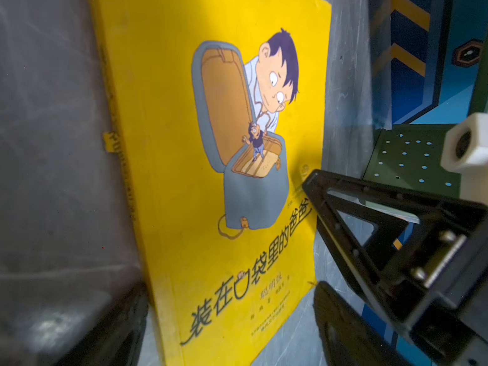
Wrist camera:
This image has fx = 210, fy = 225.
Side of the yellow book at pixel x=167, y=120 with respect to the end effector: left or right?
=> left
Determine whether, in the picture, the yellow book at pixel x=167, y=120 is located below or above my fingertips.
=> above
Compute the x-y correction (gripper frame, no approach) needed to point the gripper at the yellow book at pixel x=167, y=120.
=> 2.6 cm left, 6.7 cm up
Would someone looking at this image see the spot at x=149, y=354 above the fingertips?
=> no
